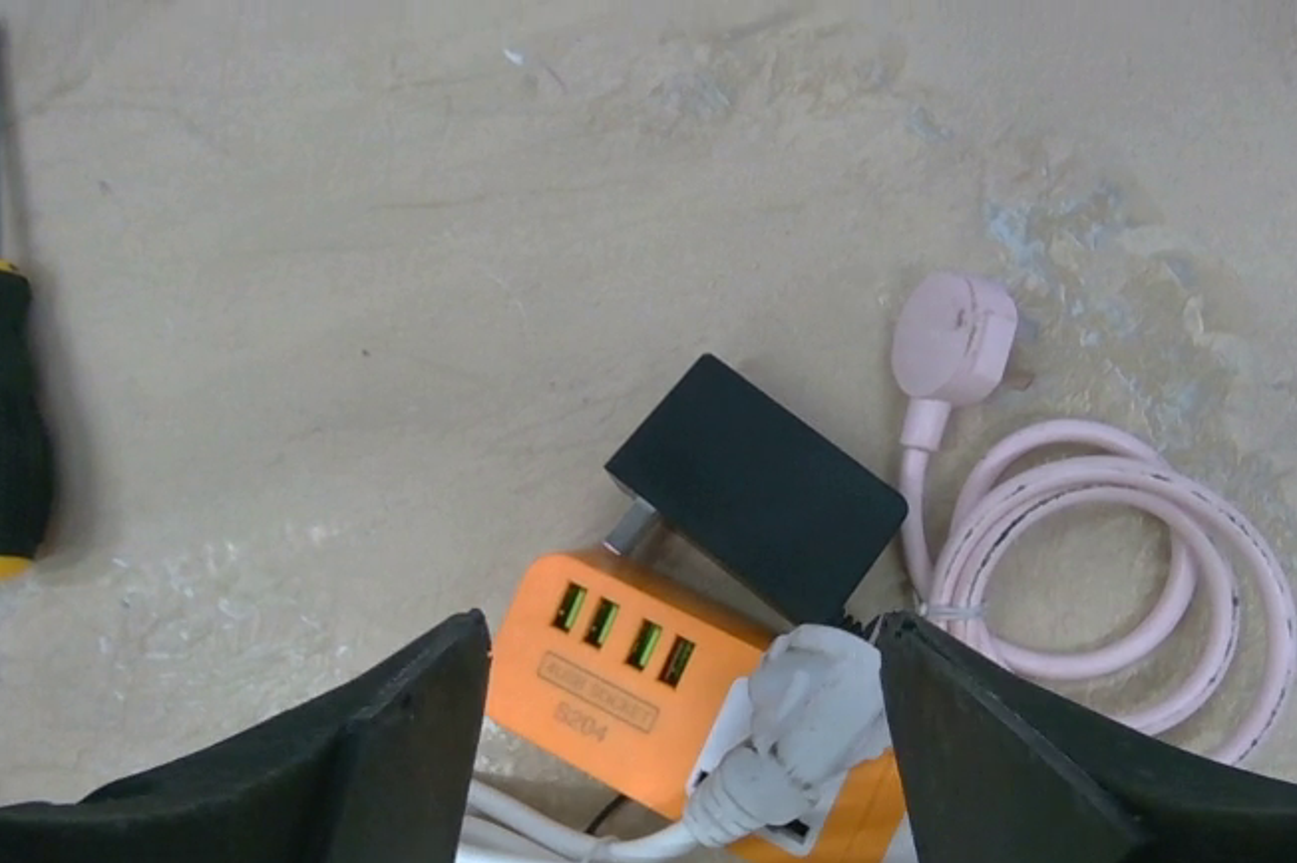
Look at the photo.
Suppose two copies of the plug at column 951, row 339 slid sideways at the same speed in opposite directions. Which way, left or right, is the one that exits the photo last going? left
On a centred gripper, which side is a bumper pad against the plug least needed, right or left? left
